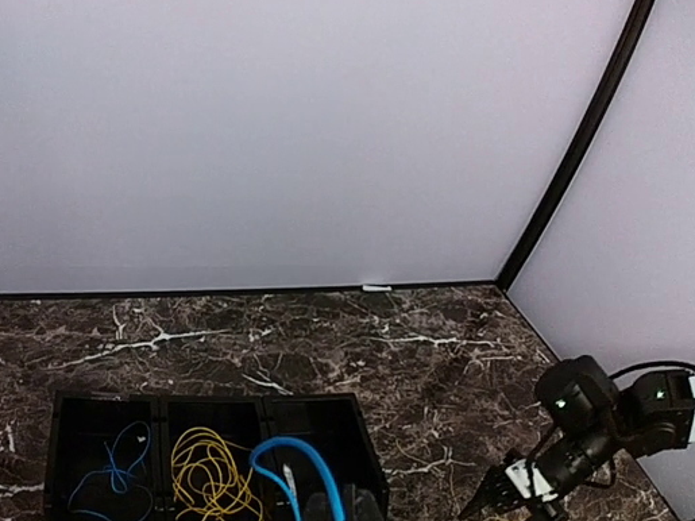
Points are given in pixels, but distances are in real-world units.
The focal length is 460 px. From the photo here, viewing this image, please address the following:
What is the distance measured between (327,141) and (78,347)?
47.8 cm

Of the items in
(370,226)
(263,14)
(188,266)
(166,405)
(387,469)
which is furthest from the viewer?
(370,226)

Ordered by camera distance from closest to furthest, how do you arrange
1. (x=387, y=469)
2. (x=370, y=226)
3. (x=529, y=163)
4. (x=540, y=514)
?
(x=540, y=514) < (x=387, y=469) < (x=370, y=226) < (x=529, y=163)

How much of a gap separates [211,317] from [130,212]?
0.681 ft

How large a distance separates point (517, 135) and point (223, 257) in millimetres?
594

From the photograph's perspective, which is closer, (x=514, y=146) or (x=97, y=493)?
(x=97, y=493)

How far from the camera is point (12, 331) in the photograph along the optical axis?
545 millimetres

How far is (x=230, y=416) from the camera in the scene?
515 millimetres

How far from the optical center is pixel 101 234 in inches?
24.70

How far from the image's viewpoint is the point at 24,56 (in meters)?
0.43

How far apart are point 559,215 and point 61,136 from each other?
0.98 metres

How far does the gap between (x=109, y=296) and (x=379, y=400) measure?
0.46 metres

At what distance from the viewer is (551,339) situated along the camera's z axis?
996 millimetres

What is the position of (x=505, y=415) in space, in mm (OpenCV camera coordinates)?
(268, 260, 724)

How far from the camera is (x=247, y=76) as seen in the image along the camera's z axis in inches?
22.76

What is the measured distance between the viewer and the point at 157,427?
44.2 centimetres

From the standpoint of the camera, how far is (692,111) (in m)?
0.68

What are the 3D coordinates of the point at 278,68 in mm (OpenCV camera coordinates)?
(-92, -261, 588)

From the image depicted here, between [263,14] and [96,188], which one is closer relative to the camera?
[263,14]

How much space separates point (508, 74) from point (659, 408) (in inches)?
23.61

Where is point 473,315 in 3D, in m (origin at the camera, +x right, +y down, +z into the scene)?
(0.259, 0.112, 0.930)

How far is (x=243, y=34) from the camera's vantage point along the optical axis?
53.8cm

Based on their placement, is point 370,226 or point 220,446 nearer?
point 220,446
